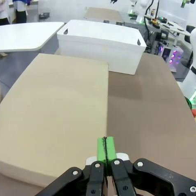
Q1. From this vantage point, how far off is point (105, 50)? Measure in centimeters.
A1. 56.1 cm from the camera.

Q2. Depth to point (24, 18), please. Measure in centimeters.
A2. 244.1 cm or so.

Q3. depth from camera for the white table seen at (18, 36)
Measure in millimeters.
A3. 903 mm, roughly.

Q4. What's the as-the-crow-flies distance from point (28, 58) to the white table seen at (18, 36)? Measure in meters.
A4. Roughly 1.685 m.

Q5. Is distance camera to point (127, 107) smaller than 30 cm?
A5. No.

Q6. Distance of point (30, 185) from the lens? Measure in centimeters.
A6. Estimated at 25.2 cm.

